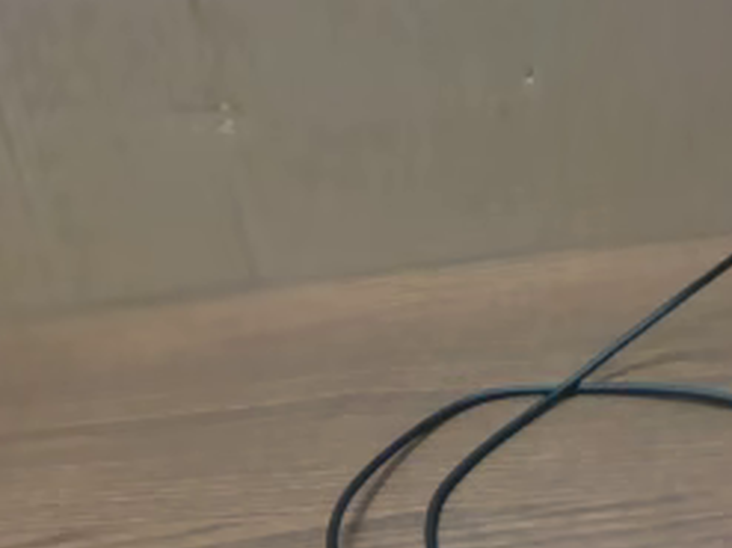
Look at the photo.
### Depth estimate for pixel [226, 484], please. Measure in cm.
Looks like 45.1 cm.

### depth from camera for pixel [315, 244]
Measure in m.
Pixel [315, 244] sits about 0.646 m away.

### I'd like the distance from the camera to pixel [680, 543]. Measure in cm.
About 36.3 cm from the camera.

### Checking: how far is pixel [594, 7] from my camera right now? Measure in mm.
568 mm from the camera.

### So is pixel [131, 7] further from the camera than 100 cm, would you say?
No

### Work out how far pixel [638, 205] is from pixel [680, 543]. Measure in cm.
My estimate is 29.1 cm.

